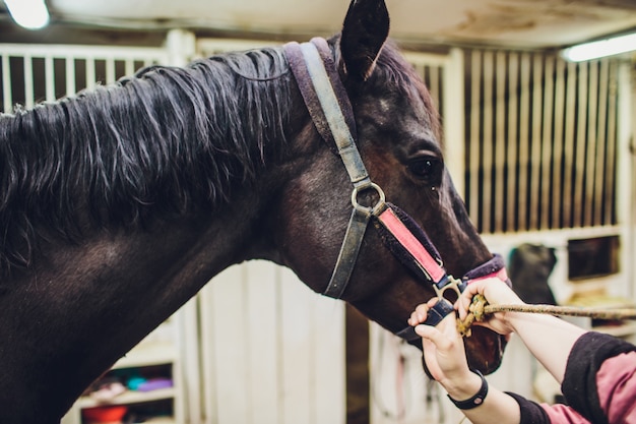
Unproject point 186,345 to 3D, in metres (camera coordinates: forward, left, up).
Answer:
(2.32, 0.71, -0.72)

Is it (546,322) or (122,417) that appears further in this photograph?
(122,417)

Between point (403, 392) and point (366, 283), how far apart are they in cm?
220

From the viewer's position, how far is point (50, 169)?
694mm

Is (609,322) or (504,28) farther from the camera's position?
(609,322)

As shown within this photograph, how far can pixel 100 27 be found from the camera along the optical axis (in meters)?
2.21

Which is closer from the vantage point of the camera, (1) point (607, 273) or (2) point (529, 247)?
(2) point (529, 247)

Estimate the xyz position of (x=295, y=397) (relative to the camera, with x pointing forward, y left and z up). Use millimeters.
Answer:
(2625, 140, -1135)

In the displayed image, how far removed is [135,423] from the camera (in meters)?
2.25

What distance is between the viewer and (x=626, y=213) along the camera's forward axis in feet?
10.0

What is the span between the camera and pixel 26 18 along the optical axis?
6.17 ft

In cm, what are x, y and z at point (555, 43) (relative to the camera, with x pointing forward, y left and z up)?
(279, -155, 110)

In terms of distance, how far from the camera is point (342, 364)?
2703 millimetres

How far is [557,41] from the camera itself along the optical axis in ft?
9.01

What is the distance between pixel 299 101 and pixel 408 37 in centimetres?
199

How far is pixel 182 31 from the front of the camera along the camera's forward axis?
221 cm

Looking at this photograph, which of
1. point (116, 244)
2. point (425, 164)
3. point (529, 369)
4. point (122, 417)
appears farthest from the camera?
point (529, 369)

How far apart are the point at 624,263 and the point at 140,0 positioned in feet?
11.3

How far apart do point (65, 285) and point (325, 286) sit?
47cm

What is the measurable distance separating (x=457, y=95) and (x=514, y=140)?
0.57 metres

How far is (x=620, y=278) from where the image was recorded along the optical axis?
10.1 ft

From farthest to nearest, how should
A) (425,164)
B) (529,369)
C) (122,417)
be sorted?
1. (529,369)
2. (122,417)
3. (425,164)

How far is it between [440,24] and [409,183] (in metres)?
1.81
